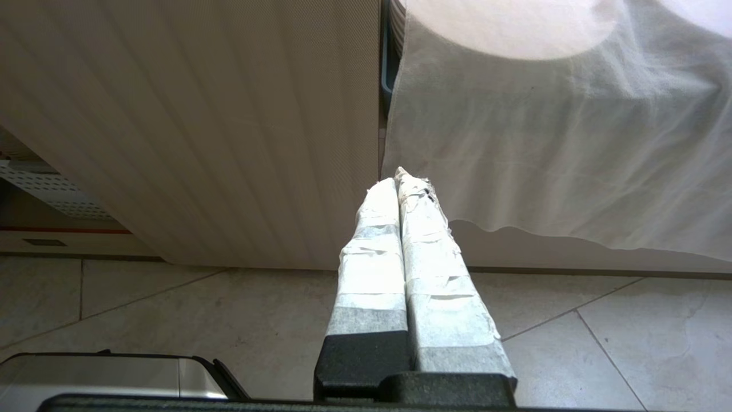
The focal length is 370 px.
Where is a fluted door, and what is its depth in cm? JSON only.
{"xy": [200, 131], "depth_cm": 38.9}
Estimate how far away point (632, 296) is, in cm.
70.9
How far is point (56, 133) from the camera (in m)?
0.40
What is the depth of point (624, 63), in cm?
35.7
